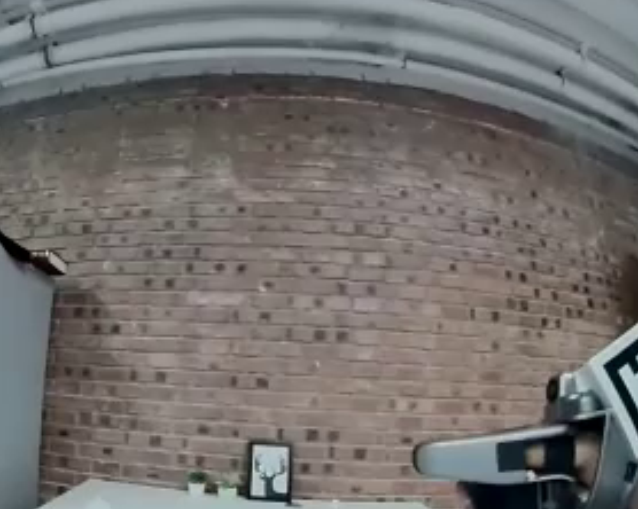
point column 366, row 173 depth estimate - 1.58 metres
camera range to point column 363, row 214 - 1.50 metres
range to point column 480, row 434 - 1.30 metres
